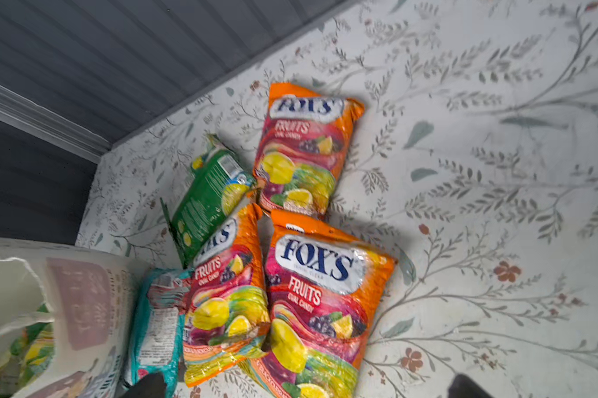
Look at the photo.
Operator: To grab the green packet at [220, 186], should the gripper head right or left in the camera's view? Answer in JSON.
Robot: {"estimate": "left"}
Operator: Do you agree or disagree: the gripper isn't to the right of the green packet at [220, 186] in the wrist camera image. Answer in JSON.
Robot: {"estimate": "disagree"}
